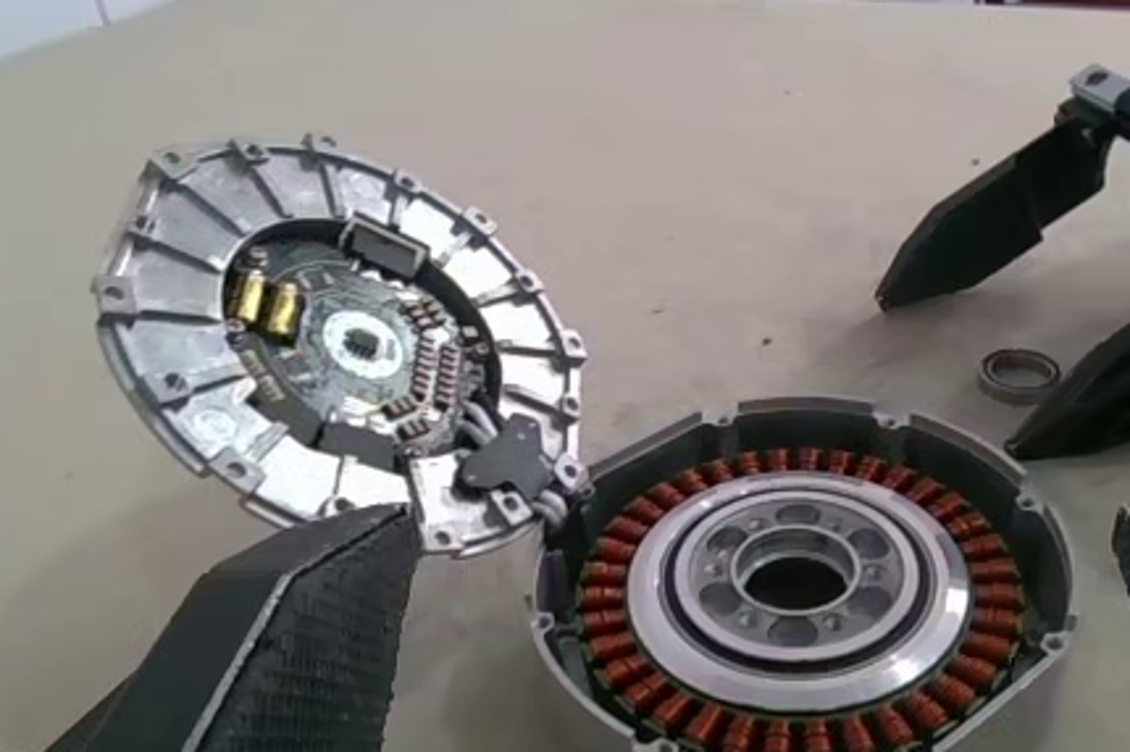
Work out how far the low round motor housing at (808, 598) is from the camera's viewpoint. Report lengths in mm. Roughly 181 millimeters.
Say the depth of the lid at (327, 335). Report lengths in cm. The depth is 18.2 centimeters.
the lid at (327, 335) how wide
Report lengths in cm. Maybe 8.5 centimeters.
